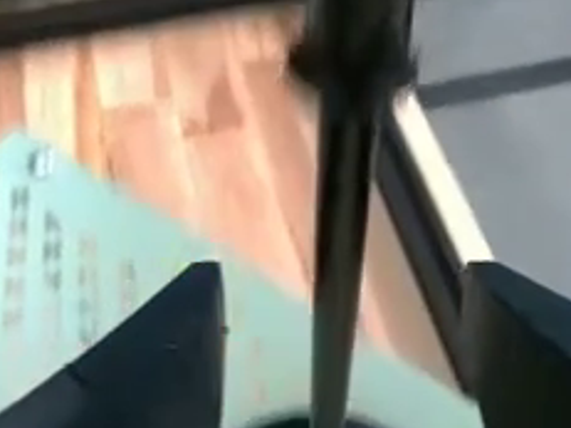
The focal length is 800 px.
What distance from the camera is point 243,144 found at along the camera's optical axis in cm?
45.7

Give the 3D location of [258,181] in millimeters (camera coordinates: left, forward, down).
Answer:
(15, 440, -18)

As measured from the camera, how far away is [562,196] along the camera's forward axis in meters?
1.46

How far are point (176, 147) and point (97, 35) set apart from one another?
4.47 inches

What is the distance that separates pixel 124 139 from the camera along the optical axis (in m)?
0.46

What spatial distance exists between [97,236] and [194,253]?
3.2 cm

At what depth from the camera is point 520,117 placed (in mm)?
1578

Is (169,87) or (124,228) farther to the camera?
(169,87)

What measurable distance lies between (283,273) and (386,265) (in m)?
0.05

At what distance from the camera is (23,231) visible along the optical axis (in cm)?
25.8

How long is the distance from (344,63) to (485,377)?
43 mm

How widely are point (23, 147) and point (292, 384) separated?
0.13 m

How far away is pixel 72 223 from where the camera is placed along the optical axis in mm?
259

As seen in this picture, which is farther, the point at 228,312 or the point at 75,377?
the point at 228,312

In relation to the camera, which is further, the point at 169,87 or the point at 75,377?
the point at 169,87

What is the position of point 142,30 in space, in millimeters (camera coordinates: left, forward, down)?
(92, 517, -118)

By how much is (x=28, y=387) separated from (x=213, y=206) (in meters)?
0.21

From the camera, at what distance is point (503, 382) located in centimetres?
9.5

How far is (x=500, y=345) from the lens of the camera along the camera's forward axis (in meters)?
0.10

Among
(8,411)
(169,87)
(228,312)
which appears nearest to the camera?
(8,411)

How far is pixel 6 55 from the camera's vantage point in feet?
1.66

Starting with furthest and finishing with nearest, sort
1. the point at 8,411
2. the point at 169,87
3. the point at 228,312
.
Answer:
the point at 169,87
the point at 228,312
the point at 8,411

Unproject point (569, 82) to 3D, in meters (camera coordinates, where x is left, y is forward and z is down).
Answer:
(-0.579, 1.632, -0.268)
